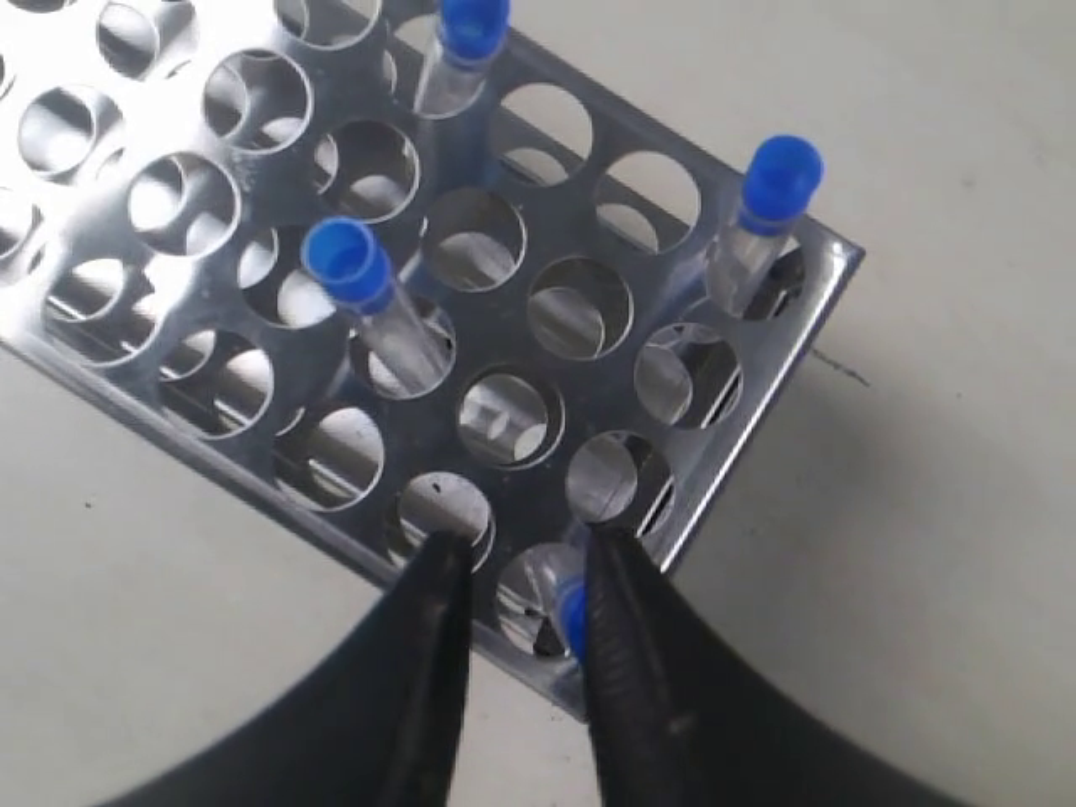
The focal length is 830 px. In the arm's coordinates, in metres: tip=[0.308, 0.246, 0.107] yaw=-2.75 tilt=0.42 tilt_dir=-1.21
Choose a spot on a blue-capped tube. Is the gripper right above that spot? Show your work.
Blue-capped tube: at (782, 180)
Spot straight below the gripper: (525, 545)
Error right in the image ≈ 0.039 m
Error up in the image ≈ 0.063 m
Image right, in the arm's axes = (cos(yaw), sin(yaw)) = (cos(-2.75), sin(-2.75)) = (-0.924, -0.382)
Image up, in the arm's axes = (-sin(yaw), cos(yaw)) = (0.382, -0.924)
Move = error right · image right + error up · image up = 0.039 · (-0.924, -0.382) + 0.063 · (0.382, -0.924) = (-0.012, -0.073) m
New position = tip + move = (0.308, 0.246) + (-0.012, -0.073) = (0.296, 0.173) m
Distance to move = √((-0.012)² + (-0.073)²) = 0.074 m
Lined up (within 0.02 m)? 0.074 ≥ 0.02, so no
